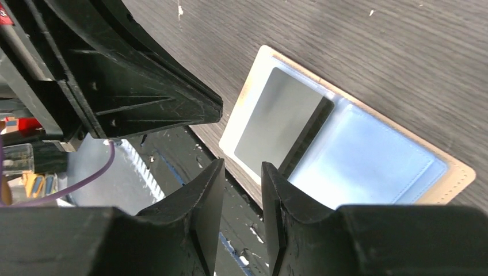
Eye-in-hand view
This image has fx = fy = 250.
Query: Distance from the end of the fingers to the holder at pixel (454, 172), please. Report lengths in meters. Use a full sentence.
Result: The distance from the fingertips to the holder at pixel (454, 172) is 0.116 meters.
